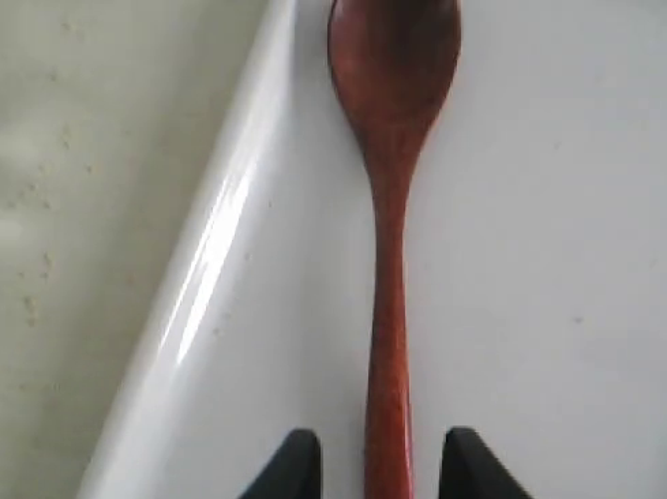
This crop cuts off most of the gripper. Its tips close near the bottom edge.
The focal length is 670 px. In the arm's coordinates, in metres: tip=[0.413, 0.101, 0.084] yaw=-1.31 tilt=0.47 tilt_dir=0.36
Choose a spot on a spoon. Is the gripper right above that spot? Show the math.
Spoon: pixel (394, 48)
Going straight down, the gripper lands at: (390, 433)
Offset right in the image ≈ 0.000 m
Offset up in the image ≈ 0.120 m
Image right, in the arm's axes = (cos(yaw), sin(yaw)) = (cos(-1.31), sin(-1.31)) = (0.258, -0.966)
Image up, in the arm's axes = (-sin(yaw), cos(yaw)) = (0.966, 0.258)
Move = offset right · image right + offset up · image up = 0.000 · (0.258, -0.966) + 0.120 · (0.966, 0.258) = (0.116, 0.031) m
Goal = tip + move = (0.413, 0.101) + (0.116, 0.031) = (0.529, 0.132) m
Length of the move = √(0.116² + 0.031²) = 0.120 m
Lined up (within 0.02 m)? 0.120 ≥ 0.02, so no
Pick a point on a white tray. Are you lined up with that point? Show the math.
White tray: pixel (615, 235)
Going straight down, the gripper lands at: (390, 433)
Offset right in the image ≈ 0.072 m
Offset up in the image ≈ 0.064 m
Image right, in the arm's axes = (cos(yaw), sin(yaw)) = (cos(-1.31), sin(-1.31)) = (0.258, -0.966)
Image up, in the arm's axes = (-sin(yaw), cos(yaw)) = (0.966, 0.258)
Move = offset right · image right + offset up · image up = 0.072 · (0.258, -0.966) + 0.064 · (0.966, 0.258) = (0.080, -0.053) m
Goal = tip + move = (0.413, 0.101) + (0.080, -0.053) = (0.493, 0.048) m
Length of the move = √(0.080² + (-0.053)²) = 0.096 m
Lined up (within 0.02 m)? 0.096 ≥ 0.02, so no
